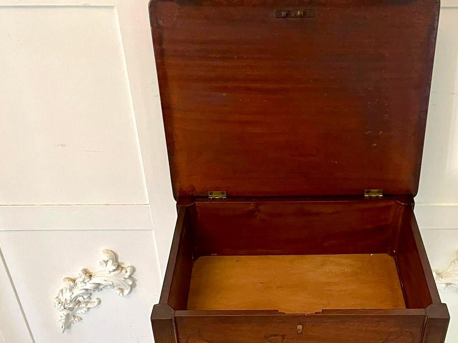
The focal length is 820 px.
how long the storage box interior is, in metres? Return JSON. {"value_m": 0.42}
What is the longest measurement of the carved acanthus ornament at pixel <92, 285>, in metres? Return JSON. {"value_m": 0.18}
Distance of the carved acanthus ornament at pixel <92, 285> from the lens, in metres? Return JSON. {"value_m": 1.67}
